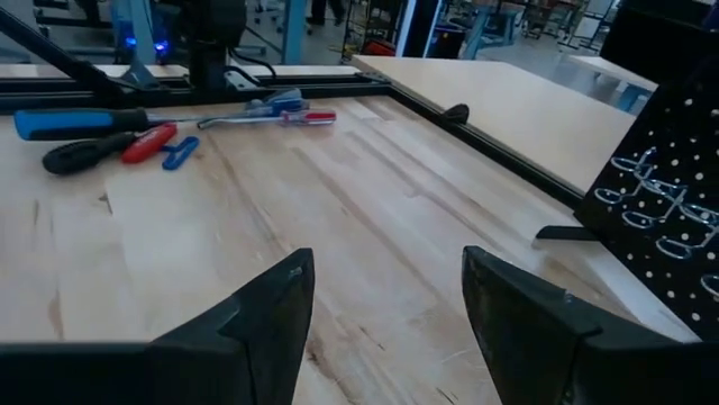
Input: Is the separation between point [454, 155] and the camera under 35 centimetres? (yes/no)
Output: No
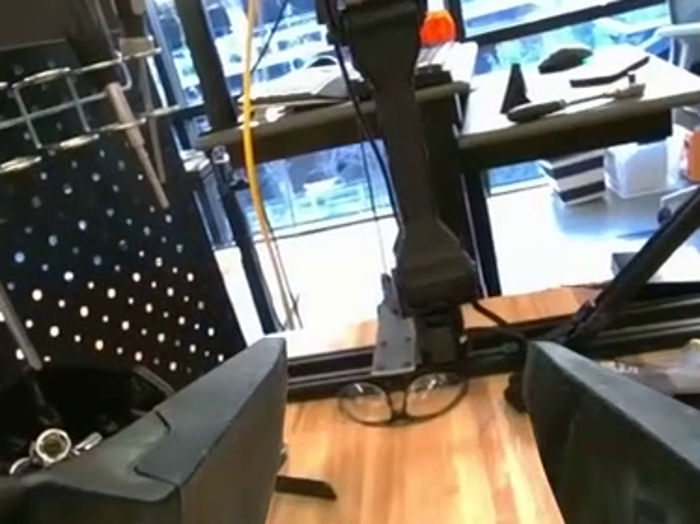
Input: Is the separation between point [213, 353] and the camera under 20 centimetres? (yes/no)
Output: No
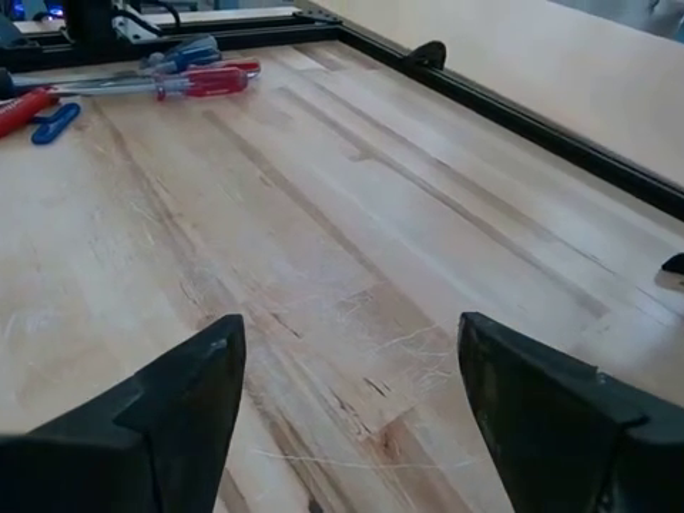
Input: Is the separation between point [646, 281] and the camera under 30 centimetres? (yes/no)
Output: No
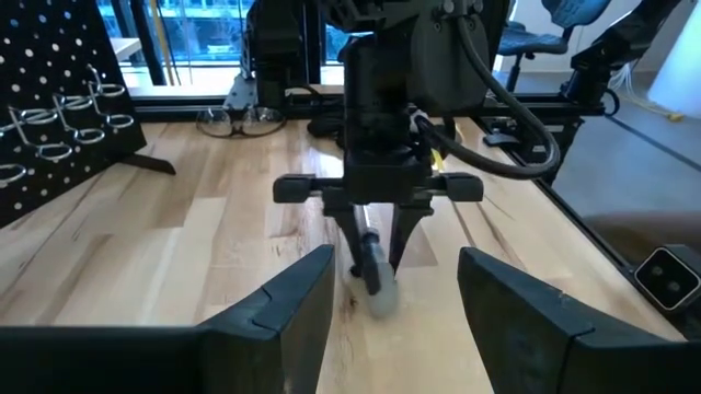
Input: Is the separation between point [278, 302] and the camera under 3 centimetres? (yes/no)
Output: No
